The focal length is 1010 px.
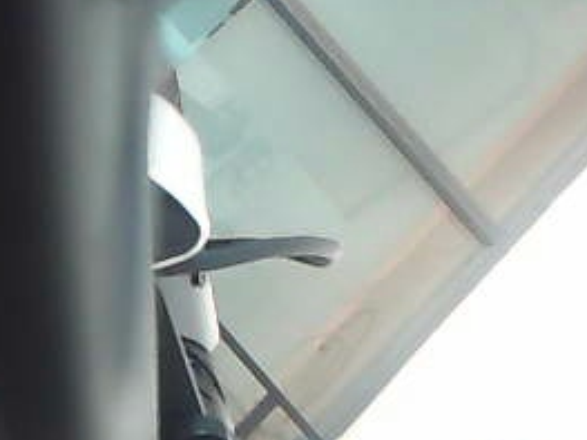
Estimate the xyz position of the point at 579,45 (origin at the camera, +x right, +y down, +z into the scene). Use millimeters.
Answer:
(793, -489, 2903)

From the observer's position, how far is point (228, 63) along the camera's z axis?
262.6cm

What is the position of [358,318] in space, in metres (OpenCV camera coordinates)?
(0.165, 0.252, 2.669)

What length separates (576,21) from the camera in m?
2.903

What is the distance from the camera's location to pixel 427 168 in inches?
108.37

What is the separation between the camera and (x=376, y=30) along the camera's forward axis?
8.964 feet

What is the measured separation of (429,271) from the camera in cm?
274.5

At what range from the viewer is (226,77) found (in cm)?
262.4

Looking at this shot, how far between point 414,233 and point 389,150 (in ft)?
0.752

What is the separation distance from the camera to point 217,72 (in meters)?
2.618

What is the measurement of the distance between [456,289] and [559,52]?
0.731 meters

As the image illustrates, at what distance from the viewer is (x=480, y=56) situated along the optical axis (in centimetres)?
282.1

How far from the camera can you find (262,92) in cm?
265.2

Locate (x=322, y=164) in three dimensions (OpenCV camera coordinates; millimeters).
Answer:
(77, -148, 2698)
